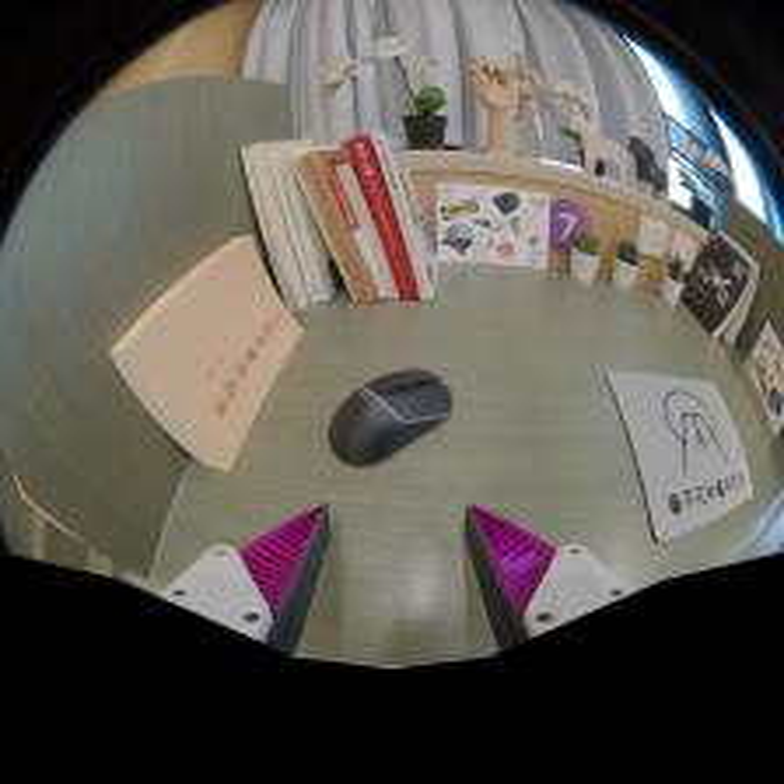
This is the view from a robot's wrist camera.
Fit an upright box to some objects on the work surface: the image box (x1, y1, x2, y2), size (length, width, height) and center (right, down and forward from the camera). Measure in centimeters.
black computer mouse: [329, 371, 452, 466], [10.3, 5.0, 3.8], [0.0, 2.1, 25.0] cm

